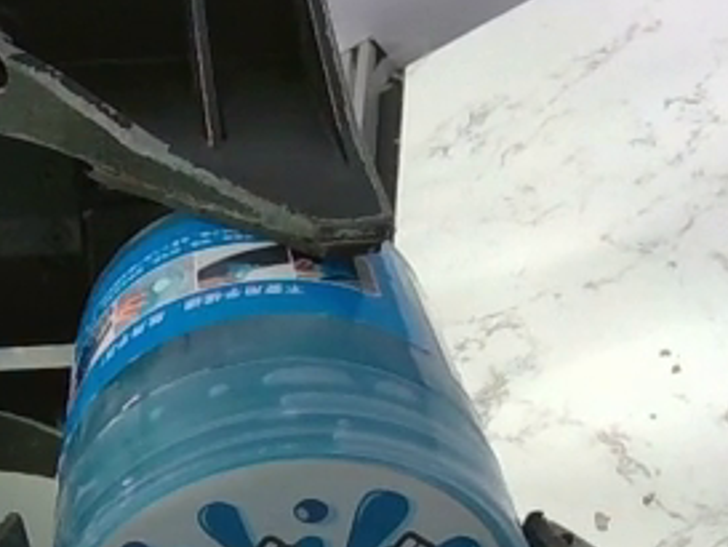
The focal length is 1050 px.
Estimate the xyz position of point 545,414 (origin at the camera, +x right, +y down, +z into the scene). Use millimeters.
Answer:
(97, 77, 566)

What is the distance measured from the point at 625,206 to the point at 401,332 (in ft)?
1.626

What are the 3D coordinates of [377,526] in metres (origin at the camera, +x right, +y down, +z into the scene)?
(0.002, 0.030, 0.121)

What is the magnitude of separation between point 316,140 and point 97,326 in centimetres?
4.9

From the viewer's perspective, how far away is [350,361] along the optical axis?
0.432 ft

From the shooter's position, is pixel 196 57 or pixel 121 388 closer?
pixel 121 388

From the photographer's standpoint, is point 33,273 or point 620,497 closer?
point 33,273

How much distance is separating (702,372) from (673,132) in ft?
0.540

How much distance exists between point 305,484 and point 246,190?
0.192 ft

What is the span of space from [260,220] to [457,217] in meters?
0.547

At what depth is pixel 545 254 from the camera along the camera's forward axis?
2.074 ft

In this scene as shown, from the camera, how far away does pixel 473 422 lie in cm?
13.7

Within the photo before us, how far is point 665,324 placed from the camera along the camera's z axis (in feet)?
1.812

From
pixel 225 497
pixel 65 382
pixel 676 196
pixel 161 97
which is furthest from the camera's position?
pixel 676 196

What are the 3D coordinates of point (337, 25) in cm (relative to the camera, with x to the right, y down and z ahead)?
(-2.3, -19.9, 88.0)

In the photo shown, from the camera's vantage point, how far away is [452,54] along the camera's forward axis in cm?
80.7

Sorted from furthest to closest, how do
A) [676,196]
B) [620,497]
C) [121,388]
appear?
[676,196]
[620,497]
[121,388]

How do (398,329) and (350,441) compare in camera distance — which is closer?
(350,441)

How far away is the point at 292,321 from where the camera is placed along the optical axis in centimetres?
13.9

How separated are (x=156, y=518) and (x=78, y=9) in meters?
0.120

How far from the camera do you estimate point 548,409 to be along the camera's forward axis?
56.6 centimetres

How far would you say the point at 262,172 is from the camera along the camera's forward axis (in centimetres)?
16.7

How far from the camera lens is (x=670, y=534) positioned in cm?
48.2
